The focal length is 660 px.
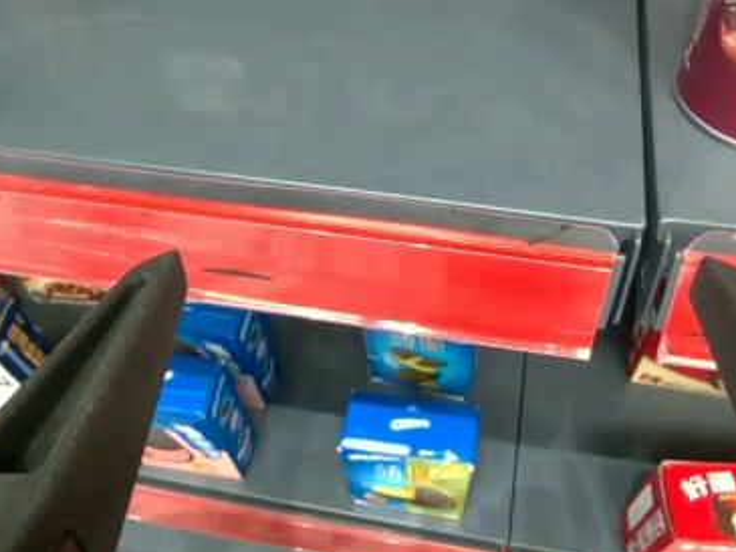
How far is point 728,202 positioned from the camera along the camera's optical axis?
0.204m

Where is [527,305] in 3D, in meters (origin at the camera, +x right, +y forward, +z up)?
(0.053, 0.217, -0.010)

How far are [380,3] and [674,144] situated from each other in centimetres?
13.8

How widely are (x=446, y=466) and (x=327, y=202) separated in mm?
301

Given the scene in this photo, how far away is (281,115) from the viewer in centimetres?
24.8

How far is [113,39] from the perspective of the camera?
28.5 cm

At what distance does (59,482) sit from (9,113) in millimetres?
229

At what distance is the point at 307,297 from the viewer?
0.782 feet

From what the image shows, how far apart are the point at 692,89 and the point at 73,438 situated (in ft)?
0.730

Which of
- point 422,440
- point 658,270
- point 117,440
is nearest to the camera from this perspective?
point 117,440

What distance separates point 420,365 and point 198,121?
363 mm

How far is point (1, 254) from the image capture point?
10.35 inches

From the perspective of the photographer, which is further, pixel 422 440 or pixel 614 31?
pixel 422 440

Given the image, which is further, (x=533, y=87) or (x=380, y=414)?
(x=380, y=414)

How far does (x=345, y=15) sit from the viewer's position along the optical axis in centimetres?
28.1

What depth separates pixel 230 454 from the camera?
572 millimetres

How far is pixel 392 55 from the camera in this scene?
0.864 feet

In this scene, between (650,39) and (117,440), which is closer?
(117,440)

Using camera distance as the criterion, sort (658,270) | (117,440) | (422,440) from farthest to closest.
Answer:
1. (422,440)
2. (658,270)
3. (117,440)

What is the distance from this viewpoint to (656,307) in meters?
0.210

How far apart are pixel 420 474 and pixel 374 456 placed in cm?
4.1

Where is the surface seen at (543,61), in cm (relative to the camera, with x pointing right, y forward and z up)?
(6.8, 25.3, 8.3)

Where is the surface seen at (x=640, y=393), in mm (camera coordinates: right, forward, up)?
(255, 601, -111)
